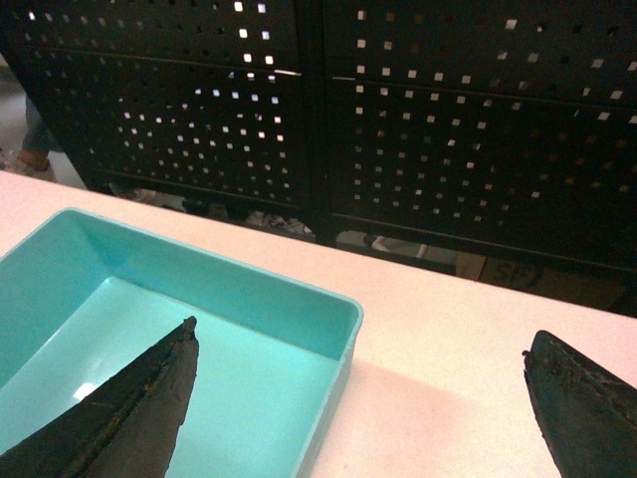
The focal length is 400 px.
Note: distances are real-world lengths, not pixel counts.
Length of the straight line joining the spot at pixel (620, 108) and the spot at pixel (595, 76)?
They're about 5.8 centimetres apart.
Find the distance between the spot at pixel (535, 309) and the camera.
Maybe 41.7 centimetres.
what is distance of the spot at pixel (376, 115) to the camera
The spot at pixel (376, 115) sits about 62.3 centimetres away.
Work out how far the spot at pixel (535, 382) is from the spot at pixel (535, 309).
Roughly 36.6 centimetres in a straight line.
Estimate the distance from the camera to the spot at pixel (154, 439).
Roughly 8.0 centimetres.
